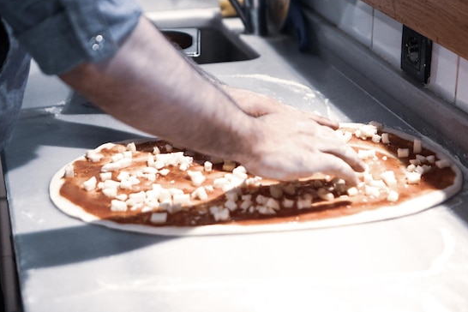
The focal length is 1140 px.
### Depth to the surface at 55,3, please. Measure in m. Roughly is fine. Number only.
1.1

### depth of the pizza dough
Measure in m. Roughly is fine. Number only.
1.4

### 0.7 metres — is the raw pizza base closer than that to the camera? True or false?
False

### For this image, determine the depth of the surface at 77,197. Measure in m. Roughly is fine. Number only.
1.4

### So how far is the raw pizza base located at 275,226 from the surface at 55,3, in m? Roughly is fine. Number only.
0.4

### Does the surface at 439,130 fall at a range of less than 0.65 metres from the camera? True or false?
False

### Tell me the distance from the viewpoint to the surface at 394,169. Measure in m. Roughly is fine. Number only.
1.5

